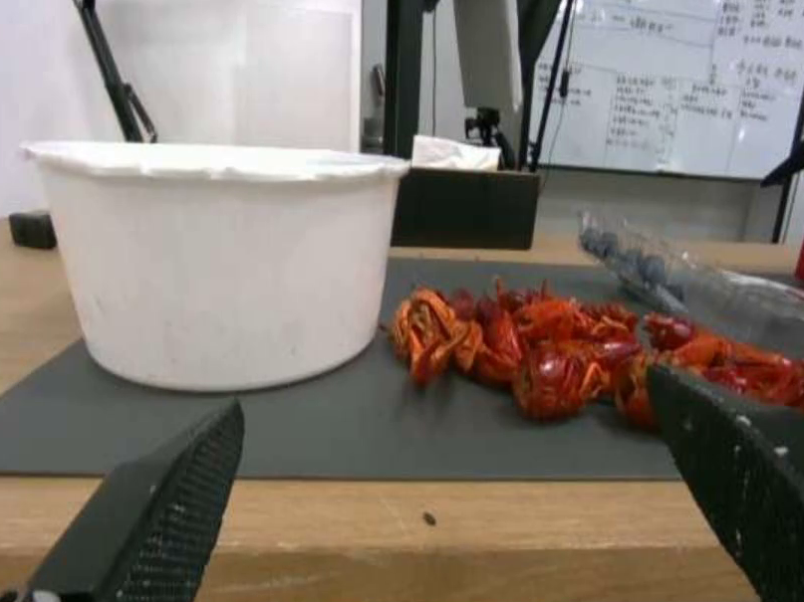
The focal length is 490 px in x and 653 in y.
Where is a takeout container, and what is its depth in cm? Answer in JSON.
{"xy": [223, 264], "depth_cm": 23.6}
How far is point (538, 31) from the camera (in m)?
1.278
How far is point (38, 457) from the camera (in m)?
0.212
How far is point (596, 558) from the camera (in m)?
0.187
